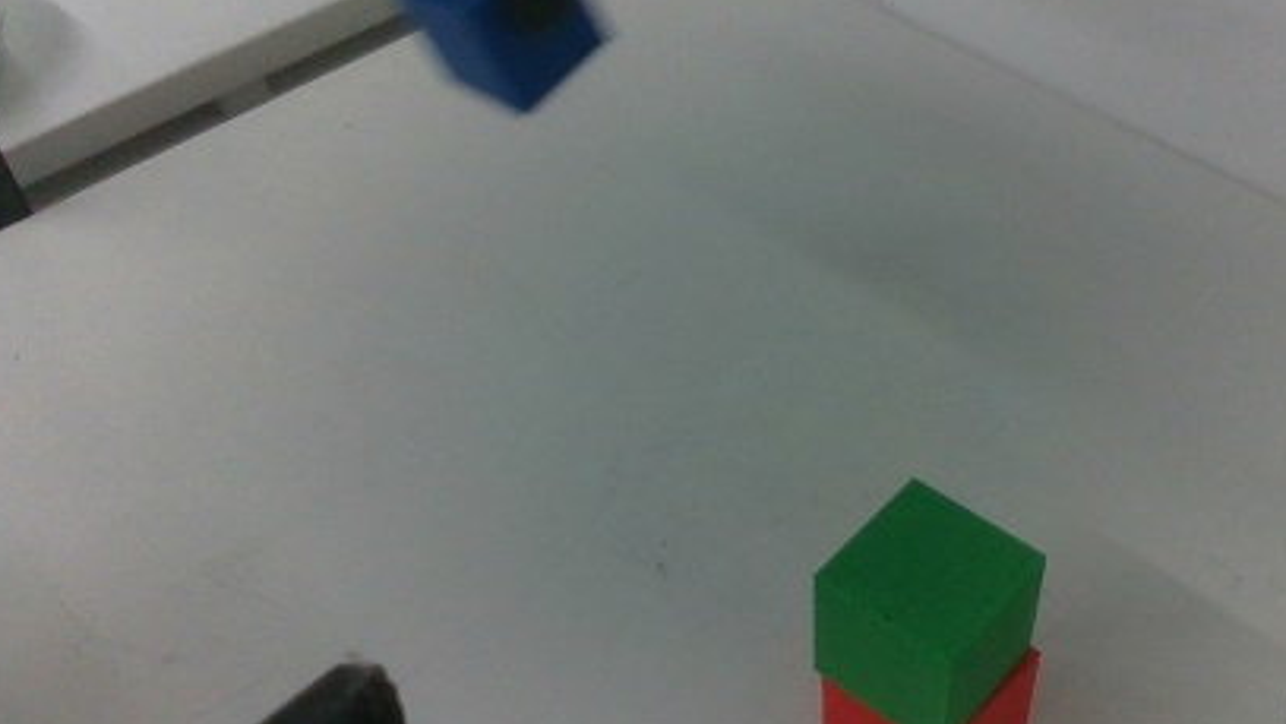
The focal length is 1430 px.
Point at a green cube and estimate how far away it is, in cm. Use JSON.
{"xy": [933, 583], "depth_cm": 41.4}
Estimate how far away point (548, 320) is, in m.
0.64
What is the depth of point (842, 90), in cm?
74.3
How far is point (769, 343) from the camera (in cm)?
62.3
